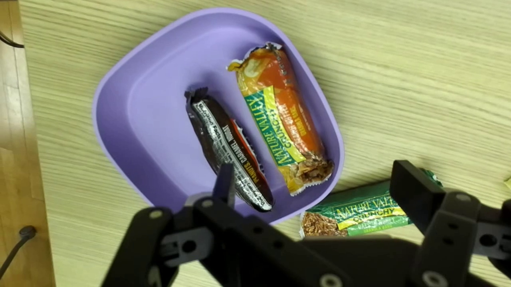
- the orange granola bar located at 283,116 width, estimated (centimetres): 4.0
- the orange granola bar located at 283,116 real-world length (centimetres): 12.0
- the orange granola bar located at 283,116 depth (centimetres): 21.6
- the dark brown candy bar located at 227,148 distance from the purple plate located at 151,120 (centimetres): 8.0
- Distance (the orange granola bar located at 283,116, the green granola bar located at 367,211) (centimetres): 12.0
